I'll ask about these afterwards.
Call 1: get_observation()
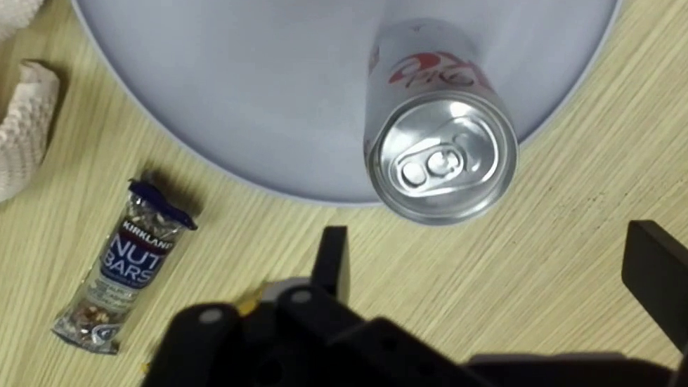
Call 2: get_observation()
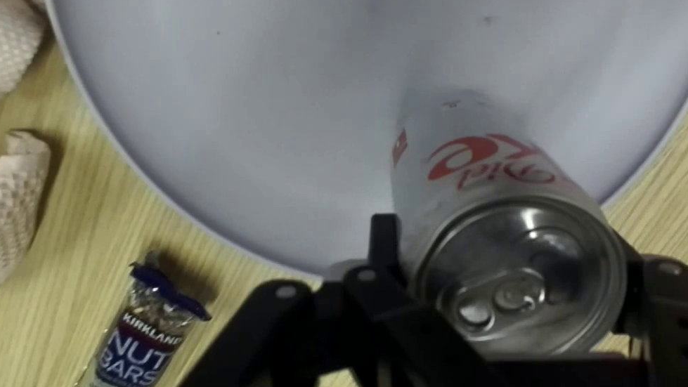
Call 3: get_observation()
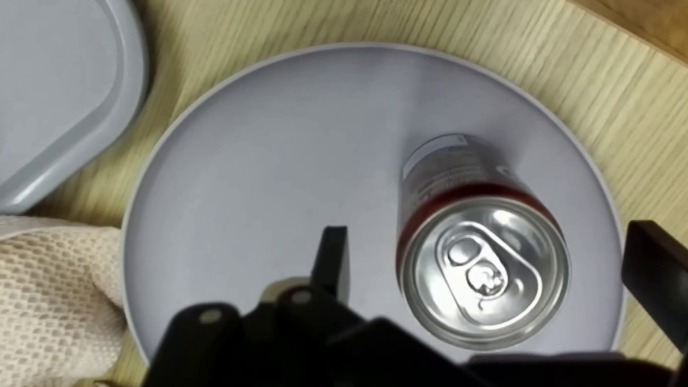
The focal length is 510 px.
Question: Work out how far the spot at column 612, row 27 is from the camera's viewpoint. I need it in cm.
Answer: 22.7 cm

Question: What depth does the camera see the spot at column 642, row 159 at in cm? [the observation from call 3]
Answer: 24.4 cm

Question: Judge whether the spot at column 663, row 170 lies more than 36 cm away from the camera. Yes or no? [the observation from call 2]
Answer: no

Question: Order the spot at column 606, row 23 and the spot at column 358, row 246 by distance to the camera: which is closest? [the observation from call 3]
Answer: the spot at column 606, row 23

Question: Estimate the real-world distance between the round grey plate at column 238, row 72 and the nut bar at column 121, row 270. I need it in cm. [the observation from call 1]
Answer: 14.6 cm

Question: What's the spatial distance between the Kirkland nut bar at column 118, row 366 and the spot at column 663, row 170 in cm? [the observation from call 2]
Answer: 28.5 cm

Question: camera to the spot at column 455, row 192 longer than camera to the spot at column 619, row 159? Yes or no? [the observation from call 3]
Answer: no

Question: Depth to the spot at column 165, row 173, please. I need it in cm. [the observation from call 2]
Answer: 24.0 cm

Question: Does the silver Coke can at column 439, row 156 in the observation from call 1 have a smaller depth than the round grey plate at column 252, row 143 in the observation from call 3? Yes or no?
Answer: yes

